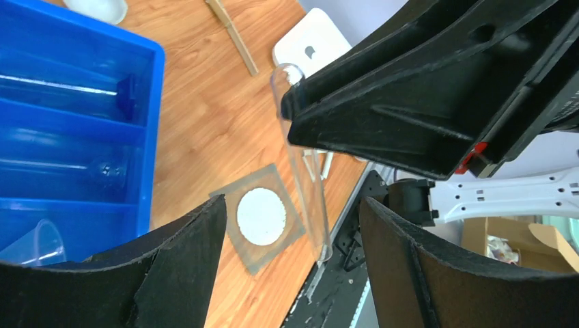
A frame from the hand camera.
Measure the sideways offset of the blue bin near (81, 68) from the jaws. Answer in a sentence.
Measured left/right from the fingertips, the blue bin near (81, 68) sits 23.7 cm to the left.
I need the approach-axis distance from the fingertips to the blue bin near (81, 68). Answer in a sentence.
The forward offset of the blue bin near (81, 68) from the gripper's fingertips along the tool axis is 20.9 cm.
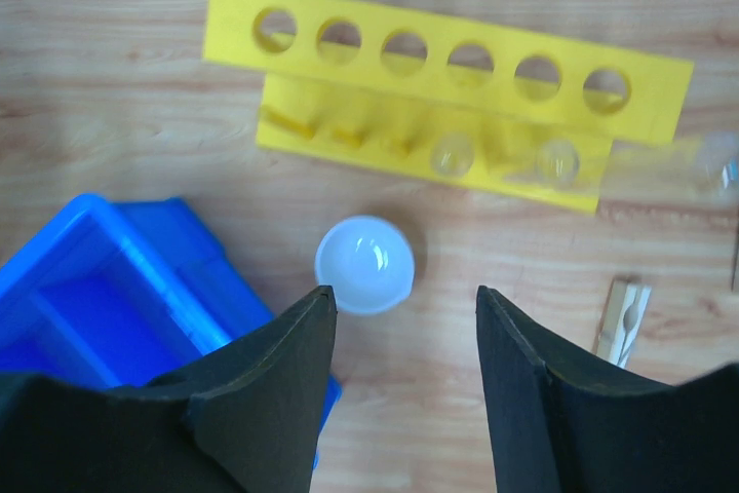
Measure the sideways offset of the blue divided bin near (120, 297) from the jaws. Answer in a sentence.
Measured left/right from the fingertips, the blue divided bin near (120, 297) sits 20.4 cm to the left.
I need the approach-axis distance from the fingertips to the blue divided bin near (120, 297). Answer in a sentence.
The forward offset of the blue divided bin near (120, 297) from the gripper's fingertips along the tool axis is 9.3 cm.
